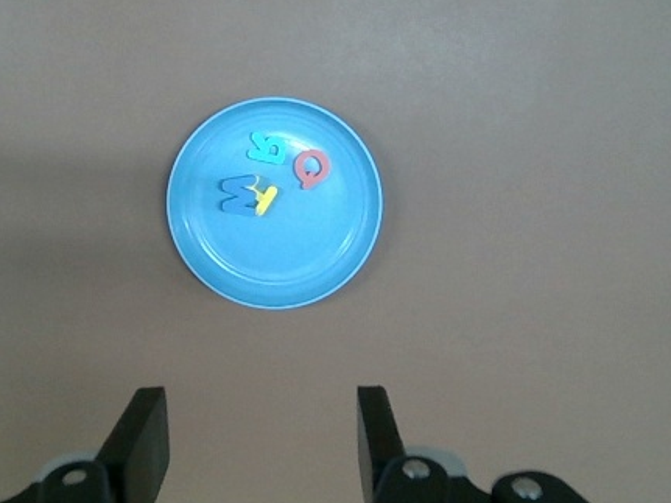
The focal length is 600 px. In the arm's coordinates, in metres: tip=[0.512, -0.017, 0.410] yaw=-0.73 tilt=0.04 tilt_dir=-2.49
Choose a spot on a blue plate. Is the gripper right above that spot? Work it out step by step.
Blue plate: pixel (274, 198)
Spot straight below the gripper: (287, 190)
Error right in the picture ≈ -0.013 m
Error up in the picture ≈ -0.008 m
Picture right, in the arm's axes = (cos(yaw), sin(yaw)) = (cos(-0.73), sin(-0.73)) = (0.745, -0.667)
Picture up, in the arm's axes = (-sin(yaw), cos(yaw)) = (0.667, 0.745)
Move = error right * picture right + error up * picture up = -0.013 * (0.745, -0.667) + (-0.008) * (0.667, 0.745) = (-0.015, 0.003) m
Goal = tip + move = (0.512, -0.017) + (-0.015, 0.003) = (0.497, -0.014) m
Distance to move = sqrt((-0.015)^2 + 0.003^2) = 0.015 m
Lined up (within 0.02 m)? 0.015 < 0.02, so yes
